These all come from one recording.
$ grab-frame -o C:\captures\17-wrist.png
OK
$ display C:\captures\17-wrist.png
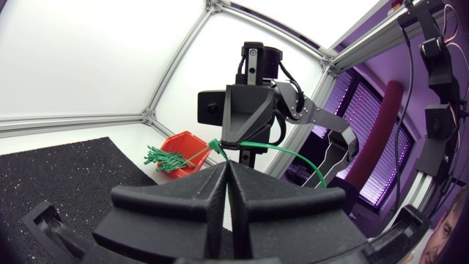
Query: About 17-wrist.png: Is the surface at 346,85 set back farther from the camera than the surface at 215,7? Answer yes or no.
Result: Yes.
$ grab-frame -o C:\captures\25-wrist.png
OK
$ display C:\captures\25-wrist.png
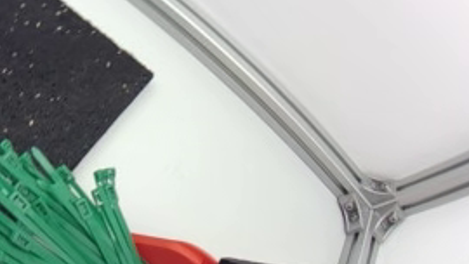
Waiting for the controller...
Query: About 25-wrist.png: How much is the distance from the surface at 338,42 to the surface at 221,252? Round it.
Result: 28cm.
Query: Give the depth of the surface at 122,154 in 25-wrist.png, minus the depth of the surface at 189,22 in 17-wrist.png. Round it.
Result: -37cm.
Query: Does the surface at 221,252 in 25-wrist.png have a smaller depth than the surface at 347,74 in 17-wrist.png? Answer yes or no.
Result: Yes.
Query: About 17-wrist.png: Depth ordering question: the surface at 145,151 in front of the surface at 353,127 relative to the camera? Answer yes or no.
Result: Yes.
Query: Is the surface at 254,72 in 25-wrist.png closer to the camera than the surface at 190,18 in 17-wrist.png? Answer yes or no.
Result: Yes.
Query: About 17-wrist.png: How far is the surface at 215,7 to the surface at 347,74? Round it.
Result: 230cm.
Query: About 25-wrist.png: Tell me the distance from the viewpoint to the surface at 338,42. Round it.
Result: 47cm.
